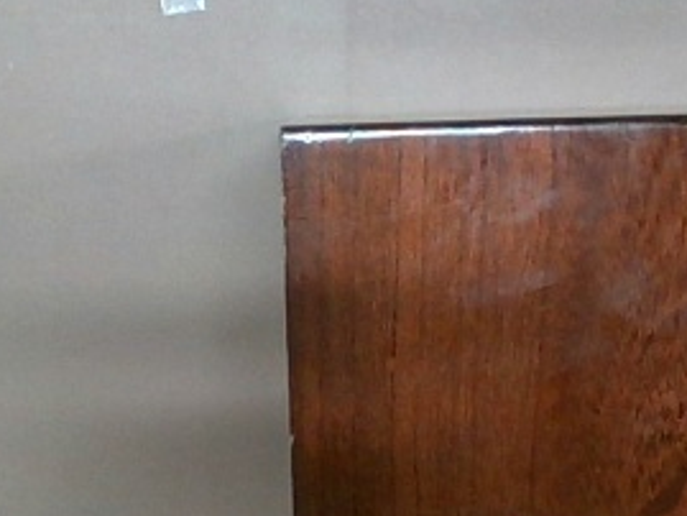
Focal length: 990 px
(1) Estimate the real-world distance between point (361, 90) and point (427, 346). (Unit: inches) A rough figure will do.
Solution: about 9in
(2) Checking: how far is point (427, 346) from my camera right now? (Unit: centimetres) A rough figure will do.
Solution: about 36cm
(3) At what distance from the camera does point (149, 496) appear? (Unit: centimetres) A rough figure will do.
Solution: about 58cm
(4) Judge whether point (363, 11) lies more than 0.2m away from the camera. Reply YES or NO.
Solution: YES
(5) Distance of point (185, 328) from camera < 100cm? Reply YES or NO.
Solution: YES
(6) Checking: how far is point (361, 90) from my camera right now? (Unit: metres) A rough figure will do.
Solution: about 0.55m
